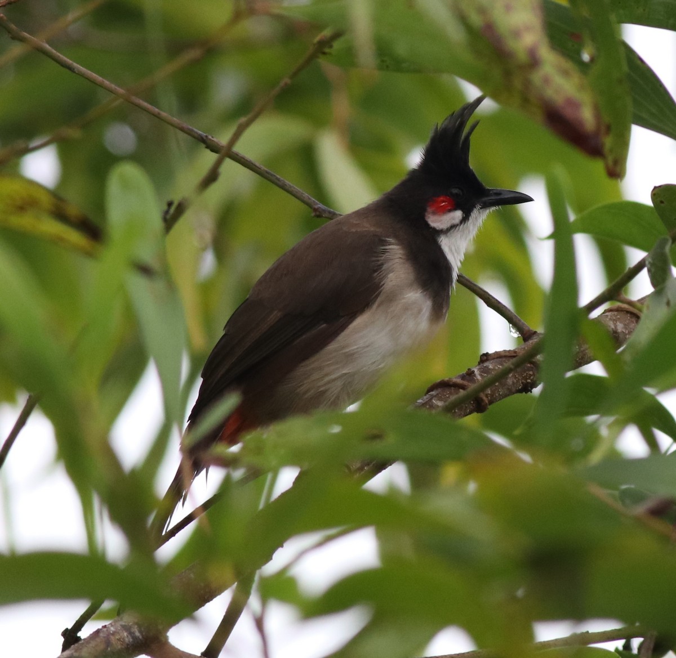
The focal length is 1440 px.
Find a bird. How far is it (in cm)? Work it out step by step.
Pixel: (347, 299)
Edges: (155, 522), (483, 96)
Size in pixels = sqrt((483 - 155)^2 + (522 - 96)^2) = 538 px
Real size ≈ 22.3 cm
Depth = focal length * real size / size in pixels = 1440 * 22.3 / 538 = 59.7 cm
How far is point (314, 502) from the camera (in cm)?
28.0
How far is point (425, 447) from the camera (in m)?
0.299
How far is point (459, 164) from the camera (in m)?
0.650
